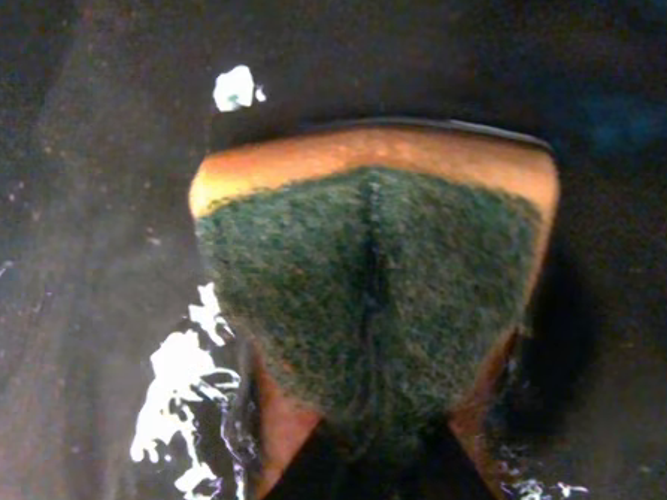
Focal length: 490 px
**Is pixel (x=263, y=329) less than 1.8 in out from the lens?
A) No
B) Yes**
A

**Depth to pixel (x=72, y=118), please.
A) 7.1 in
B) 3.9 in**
B

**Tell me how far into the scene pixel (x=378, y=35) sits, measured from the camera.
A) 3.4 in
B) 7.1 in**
A

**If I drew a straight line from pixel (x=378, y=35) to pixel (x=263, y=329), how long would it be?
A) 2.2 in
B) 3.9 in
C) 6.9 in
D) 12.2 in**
A

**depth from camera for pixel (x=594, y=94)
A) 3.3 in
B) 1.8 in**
A

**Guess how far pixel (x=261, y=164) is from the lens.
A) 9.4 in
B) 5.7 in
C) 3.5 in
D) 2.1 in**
C

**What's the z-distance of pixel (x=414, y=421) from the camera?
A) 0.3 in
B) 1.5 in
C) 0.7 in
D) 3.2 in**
D

